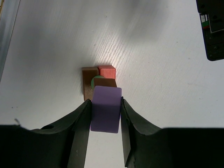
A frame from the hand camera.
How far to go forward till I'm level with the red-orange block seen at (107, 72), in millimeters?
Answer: 97 mm
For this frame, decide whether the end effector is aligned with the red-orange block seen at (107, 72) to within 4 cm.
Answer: No
